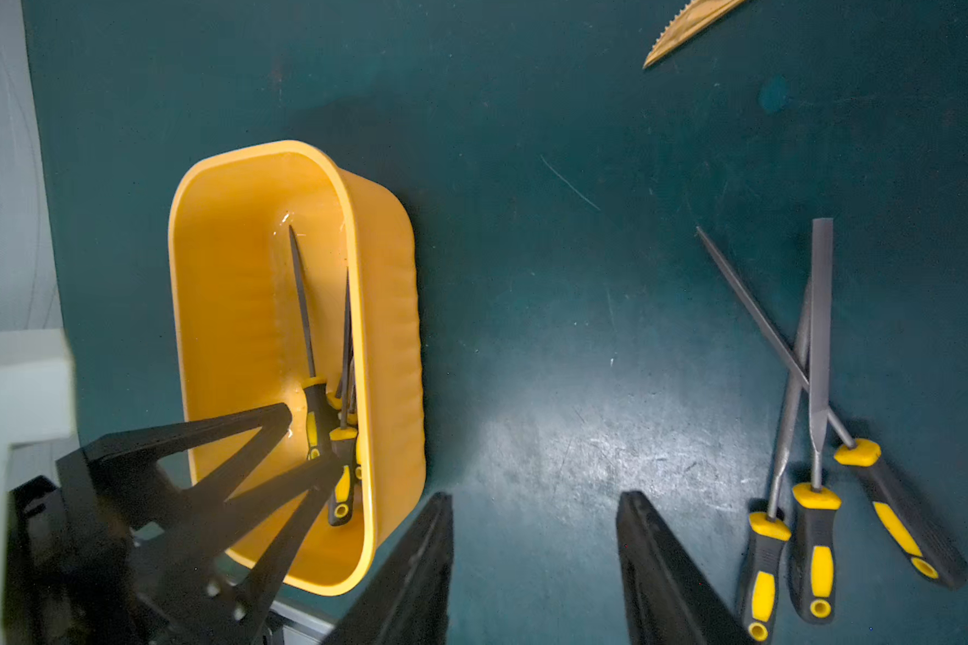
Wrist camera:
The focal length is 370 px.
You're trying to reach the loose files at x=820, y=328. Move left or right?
right
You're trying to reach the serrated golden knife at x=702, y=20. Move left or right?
right
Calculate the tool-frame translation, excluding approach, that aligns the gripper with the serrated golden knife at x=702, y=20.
right 9.3 cm, up 12.8 cm
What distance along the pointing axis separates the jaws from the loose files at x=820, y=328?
9.2 cm
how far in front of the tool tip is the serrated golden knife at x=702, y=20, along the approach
16.9 cm
